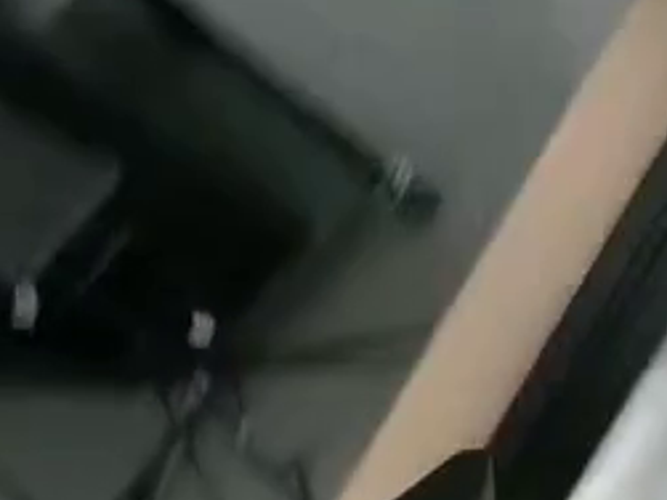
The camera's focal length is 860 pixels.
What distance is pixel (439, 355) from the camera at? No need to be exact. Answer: 0.21m
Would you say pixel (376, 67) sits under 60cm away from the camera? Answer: no
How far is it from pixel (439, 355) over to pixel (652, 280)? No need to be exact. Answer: 0.05m
